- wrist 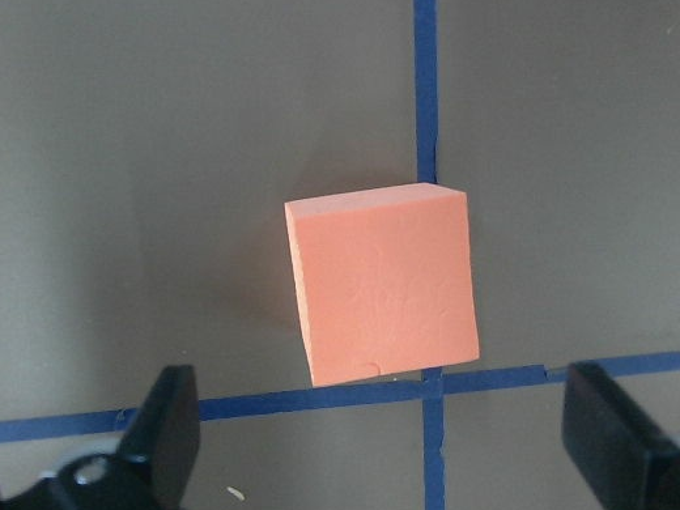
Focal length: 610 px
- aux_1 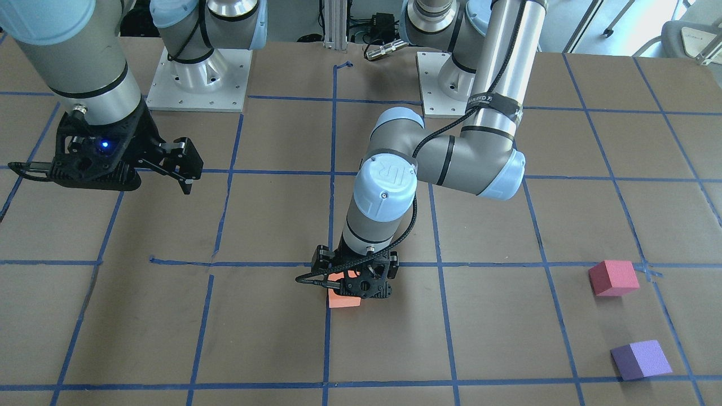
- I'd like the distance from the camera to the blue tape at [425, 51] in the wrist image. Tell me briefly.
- Estimated at 25.9 cm.
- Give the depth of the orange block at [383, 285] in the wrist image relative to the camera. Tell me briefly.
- Looks like 21.5 cm.
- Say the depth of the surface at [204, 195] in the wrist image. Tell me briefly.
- The camera is 25.9 cm from the surface at [204, 195] in the wrist image.
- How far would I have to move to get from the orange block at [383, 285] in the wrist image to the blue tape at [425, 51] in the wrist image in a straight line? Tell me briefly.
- I'd say 10.9 cm.
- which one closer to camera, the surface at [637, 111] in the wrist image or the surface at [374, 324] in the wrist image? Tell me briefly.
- The surface at [374, 324] in the wrist image is nearer.
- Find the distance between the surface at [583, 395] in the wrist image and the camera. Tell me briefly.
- 13.3 cm, roughly.
